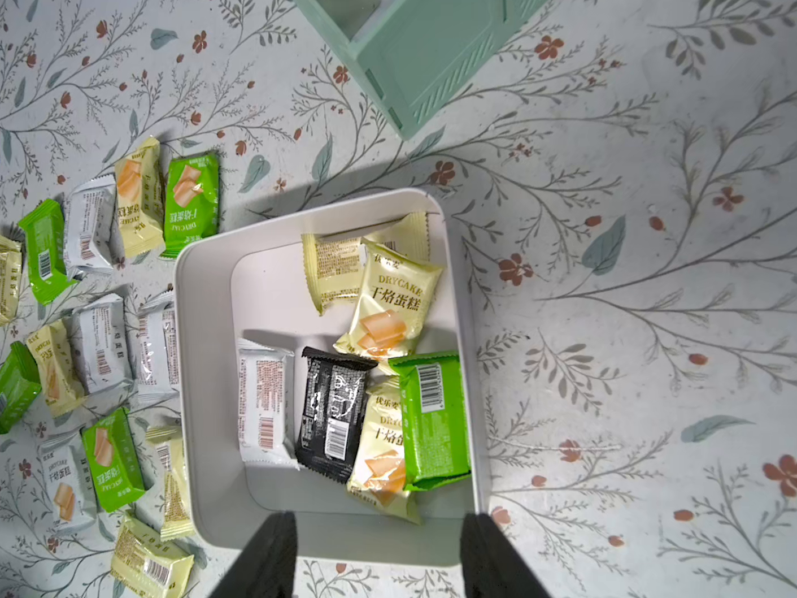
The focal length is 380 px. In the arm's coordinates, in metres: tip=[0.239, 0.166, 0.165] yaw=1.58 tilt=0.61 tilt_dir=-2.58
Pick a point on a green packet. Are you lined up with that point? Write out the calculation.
Green packet: at (435, 418)
Spot straight below the gripper: (463, 423)
Error right in the image: about -0.015 m
Error up in the image: about 0.003 m
Image right, in the arm's axes = (cos(yaw), sin(yaw)) = (cos(1.58), sin(1.58)) = (-0.009, 1.000)
Image up, in the arm's axes = (-sin(yaw), cos(yaw)) = (-1.000, -0.009)
Move = error right * image right + error up * image up = -0.015 * (-0.009, 1.000) + 0.003 * (-1.000, -0.009) = (-0.003, -0.015) m
Goal = tip + move = (0.239, 0.166) + (-0.003, -0.015) = (0.236, 0.151) m
Distance to move = sqrt((-0.003)^2 + (-0.015)^2) = 0.015 m
Lined up (within 0.02 m)? 0.015 < 0.02, so yes
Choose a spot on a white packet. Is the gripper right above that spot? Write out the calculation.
White packet: at (264, 408)
Spot straight below the gripper: (463, 423)
Error right in the image: about -0.144 m
Error up in the image: about -0.003 m
Image right, in the arm's axes = (cos(yaw), sin(yaw)) = (cos(1.58), sin(1.58)) = (-0.009, 1.000)
Image up, in the arm's axes = (-sin(yaw), cos(yaw)) = (-1.000, -0.009)
Move = error right * image right + error up * image up = -0.144 * (-0.009, 1.000) + (-0.003) * (-1.000, -0.009) = (0.004, -0.144) m
Goal = tip + move = (0.239, 0.166) + (0.004, -0.144) = (0.243, 0.022) m
Distance to move = sqrt(0.004^2 + (-0.144)^2) = 0.144 m
Lined up (within 0.02 m)? 0.144 >= 0.02, so no
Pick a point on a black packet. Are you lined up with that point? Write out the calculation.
Black packet: at (335, 418)
Spot straight below the gripper: (463, 423)
Error right in the image: about -0.086 m
Error up in the image: about -0.005 m
Image right, in the arm's axes = (cos(yaw), sin(yaw)) = (cos(1.58), sin(1.58)) = (-0.009, 1.000)
Image up, in the arm's axes = (-sin(yaw), cos(yaw)) = (-1.000, -0.009)
Move = error right * image right + error up * image up = -0.086 * (-0.009, 1.000) + (-0.005) * (-1.000, -0.009) = (0.006, -0.086) m
Goal = tip + move = (0.239, 0.166) + (0.006, -0.086) = (0.245, 0.080) m
Distance to move = sqrt(0.006^2 + (-0.086)^2) = 0.086 m
Lined up (within 0.02 m)? 0.086 >= 0.02, so no
